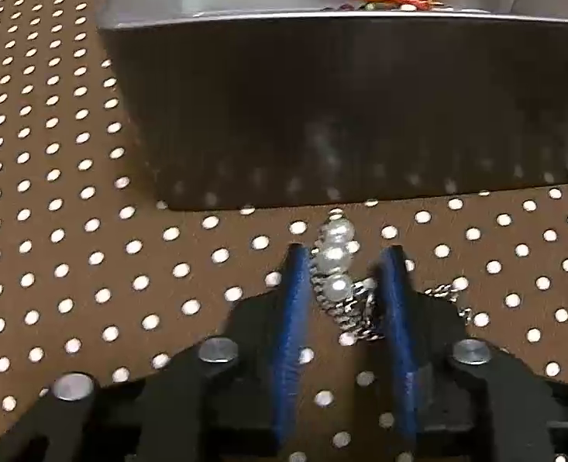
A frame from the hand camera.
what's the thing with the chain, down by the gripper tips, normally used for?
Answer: worn as jewelry
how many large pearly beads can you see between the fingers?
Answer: three
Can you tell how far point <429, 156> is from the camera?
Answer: 123 millimetres
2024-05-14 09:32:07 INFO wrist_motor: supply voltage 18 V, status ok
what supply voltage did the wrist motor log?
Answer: 18 V
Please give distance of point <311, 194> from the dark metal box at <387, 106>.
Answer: 39 millimetres
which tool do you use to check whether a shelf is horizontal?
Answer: a spirit level
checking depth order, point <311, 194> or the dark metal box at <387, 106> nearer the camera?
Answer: The dark metal box at <387, 106>
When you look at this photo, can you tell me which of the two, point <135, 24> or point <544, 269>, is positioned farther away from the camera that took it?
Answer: Point <544, 269>
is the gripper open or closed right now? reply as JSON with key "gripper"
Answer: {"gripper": "open"}
